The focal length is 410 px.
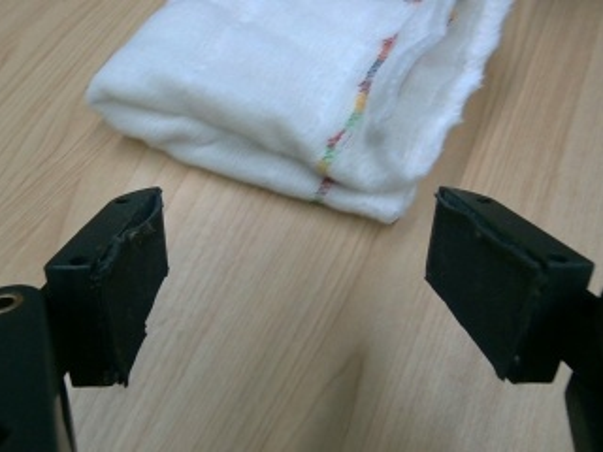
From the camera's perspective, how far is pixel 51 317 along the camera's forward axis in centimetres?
6.8

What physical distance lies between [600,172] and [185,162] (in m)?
0.165

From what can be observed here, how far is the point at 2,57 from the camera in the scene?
0.210m

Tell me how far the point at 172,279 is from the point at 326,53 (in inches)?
4.25

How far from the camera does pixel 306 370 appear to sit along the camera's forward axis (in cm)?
13.3

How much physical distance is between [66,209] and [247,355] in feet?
0.323

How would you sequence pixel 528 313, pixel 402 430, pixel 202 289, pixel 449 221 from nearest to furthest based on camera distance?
pixel 528 313 < pixel 449 221 < pixel 402 430 < pixel 202 289

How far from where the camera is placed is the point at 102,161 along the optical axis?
0.574 ft

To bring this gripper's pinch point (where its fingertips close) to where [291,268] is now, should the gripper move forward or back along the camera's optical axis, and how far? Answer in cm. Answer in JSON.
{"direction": "forward", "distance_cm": 4.2}

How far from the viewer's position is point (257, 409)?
0.128 metres

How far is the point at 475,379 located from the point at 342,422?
1.74 inches

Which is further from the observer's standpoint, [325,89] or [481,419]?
[325,89]

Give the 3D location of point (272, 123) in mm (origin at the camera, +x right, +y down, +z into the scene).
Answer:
(-11, -38, 151)

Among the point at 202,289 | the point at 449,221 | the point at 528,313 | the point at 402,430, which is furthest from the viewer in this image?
the point at 202,289

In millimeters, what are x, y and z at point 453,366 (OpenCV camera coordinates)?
(48, 45, 133)

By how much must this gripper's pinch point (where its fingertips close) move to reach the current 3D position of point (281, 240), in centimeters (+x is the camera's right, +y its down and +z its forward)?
(-0.4, 1.0, 4.7)

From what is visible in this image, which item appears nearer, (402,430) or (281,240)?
(402,430)

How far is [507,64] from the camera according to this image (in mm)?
194

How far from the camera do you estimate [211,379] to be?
13.2cm

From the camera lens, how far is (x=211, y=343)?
0.138m

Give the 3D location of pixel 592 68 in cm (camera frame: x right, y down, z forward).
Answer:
(12.9, -7.0, 19.1)

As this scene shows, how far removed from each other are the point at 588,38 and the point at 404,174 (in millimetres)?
134

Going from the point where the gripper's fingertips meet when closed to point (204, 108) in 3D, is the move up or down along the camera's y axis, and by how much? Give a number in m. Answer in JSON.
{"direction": "up", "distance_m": 0.041}

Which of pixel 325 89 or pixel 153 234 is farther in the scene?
pixel 325 89

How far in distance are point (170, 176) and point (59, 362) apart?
0.384 ft

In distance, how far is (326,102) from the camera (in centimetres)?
15.3

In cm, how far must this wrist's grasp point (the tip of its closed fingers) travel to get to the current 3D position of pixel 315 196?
5.1
